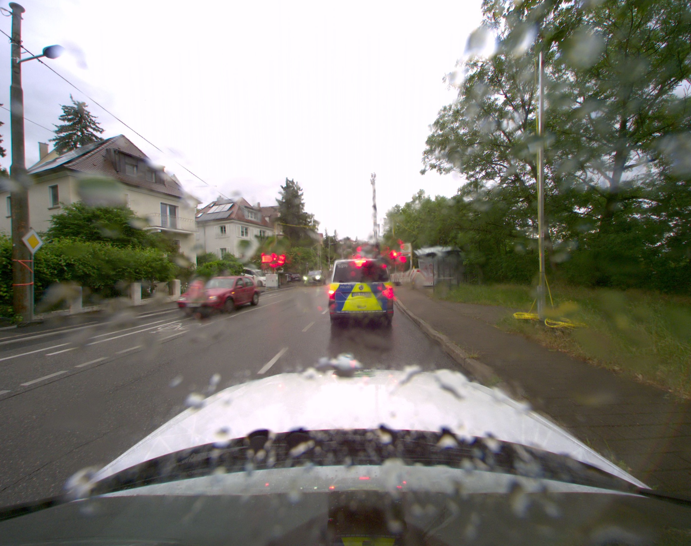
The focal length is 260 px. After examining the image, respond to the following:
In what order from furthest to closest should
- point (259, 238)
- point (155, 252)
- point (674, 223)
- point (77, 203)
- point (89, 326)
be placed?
point (259, 238)
point (77, 203)
point (155, 252)
point (674, 223)
point (89, 326)

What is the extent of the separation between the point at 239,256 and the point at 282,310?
2757 cm

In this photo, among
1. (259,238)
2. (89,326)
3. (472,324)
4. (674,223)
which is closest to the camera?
(472,324)

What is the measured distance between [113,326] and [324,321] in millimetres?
6376

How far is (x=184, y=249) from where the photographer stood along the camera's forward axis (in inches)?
923

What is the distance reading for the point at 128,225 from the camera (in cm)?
1423

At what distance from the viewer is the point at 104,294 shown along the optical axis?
10.8 metres

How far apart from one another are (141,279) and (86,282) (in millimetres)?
2636

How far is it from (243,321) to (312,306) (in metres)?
3.82

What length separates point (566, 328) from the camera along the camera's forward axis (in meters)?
4.30

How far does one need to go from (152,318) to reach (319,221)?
58.0 metres

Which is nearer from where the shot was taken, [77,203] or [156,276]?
[156,276]

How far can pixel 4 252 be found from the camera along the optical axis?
7479 mm

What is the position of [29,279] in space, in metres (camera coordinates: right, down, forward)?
(-9.65, 0.23, 7.77)

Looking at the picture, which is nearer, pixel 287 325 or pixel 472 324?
pixel 472 324

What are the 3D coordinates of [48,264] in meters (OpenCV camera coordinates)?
(-9.97, -0.23, 8.53)

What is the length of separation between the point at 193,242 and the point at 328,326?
74.7 feet

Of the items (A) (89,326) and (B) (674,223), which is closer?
(A) (89,326)

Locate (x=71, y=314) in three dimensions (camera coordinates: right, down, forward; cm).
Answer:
(-994, 151, 921)

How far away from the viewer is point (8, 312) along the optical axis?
25.2 ft

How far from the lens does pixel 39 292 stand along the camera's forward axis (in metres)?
8.37

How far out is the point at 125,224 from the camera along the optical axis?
1440 cm

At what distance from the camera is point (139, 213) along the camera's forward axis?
20.1 metres
